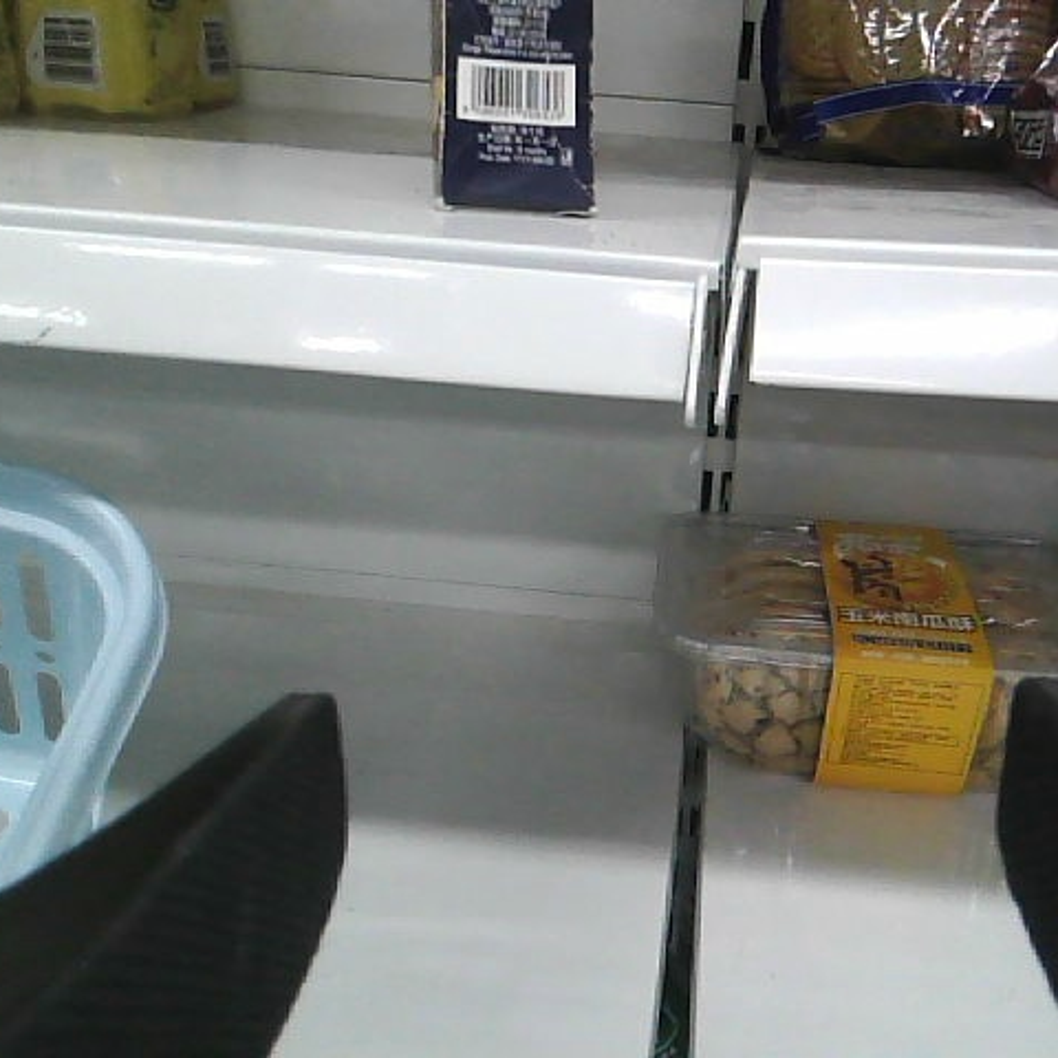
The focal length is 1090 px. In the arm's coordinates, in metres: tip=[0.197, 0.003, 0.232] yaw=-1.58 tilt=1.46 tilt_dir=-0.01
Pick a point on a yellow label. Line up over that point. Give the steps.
Yellow label: pixel (884, 660)
Spot straight below the gripper: below the image
Offset right in the image ≈ 0.112 m
Offset up in the image ≈ 0.314 m
Image right, in the arm's axes = (cos(yaw), sin(yaw)) = (cos(-1.58), sin(-1.58)) = (-0.009, -1.000)
Image up, in the arm's axes = (-sin(yaw), cos(yaw)) = (1.000, -0.009)
Move = offset right × image right + offset up × image up = 0.112 × (-0.009, -1.000) + 0.314 × (1.000, -0.009) = (0.313, -0.115) m
Target = tip + move = (0.197, 0.003) + (0.313, -0.115) = (0.510, -0.112) m
Distance to move = √(0.313² + (-0.115)²) = 0.333 m
Already lined up (within 0.02 m)? 0.333 ≥ 0.02, so no
